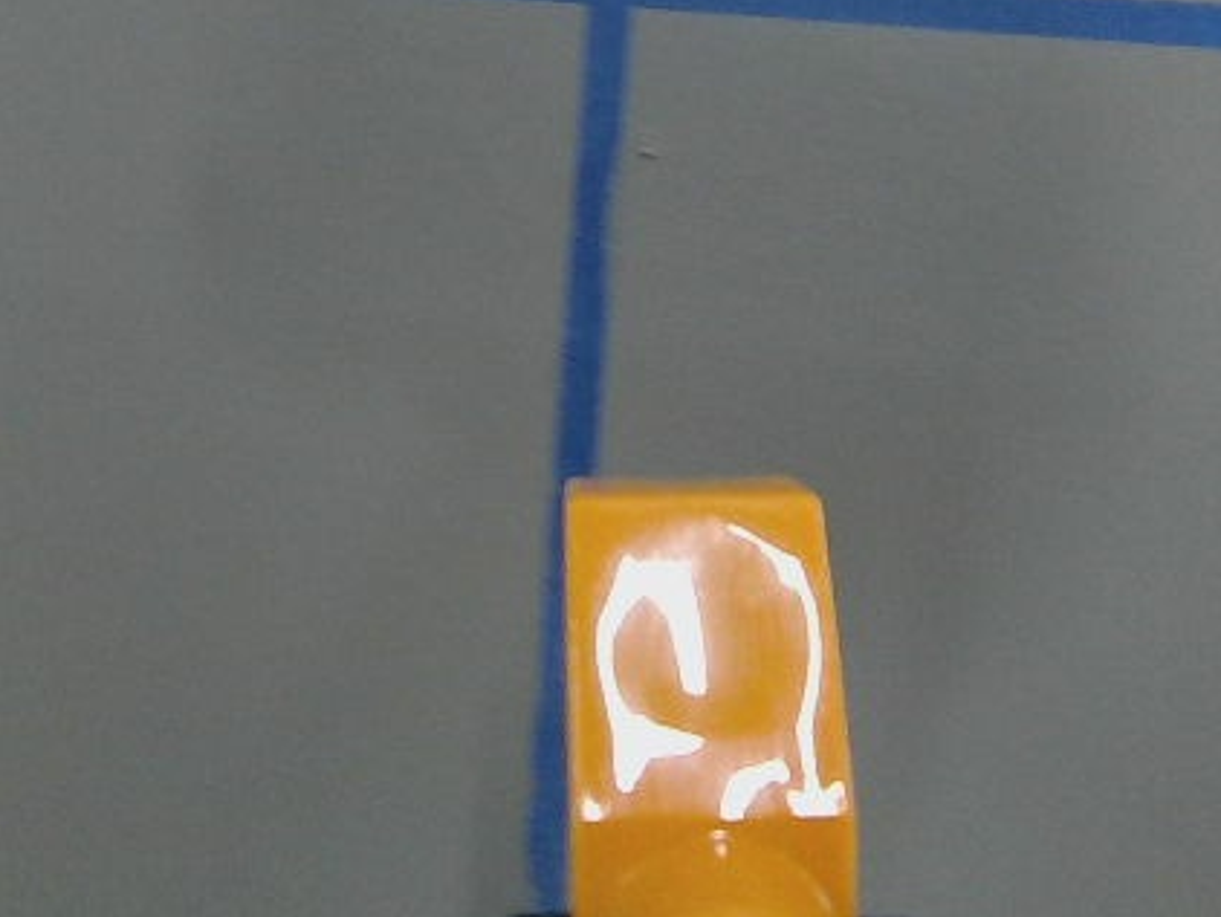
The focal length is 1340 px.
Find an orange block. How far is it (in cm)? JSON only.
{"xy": [710, 820], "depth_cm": 14.4}
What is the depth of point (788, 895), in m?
0.138
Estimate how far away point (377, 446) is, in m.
0.299
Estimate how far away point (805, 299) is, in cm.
29.6
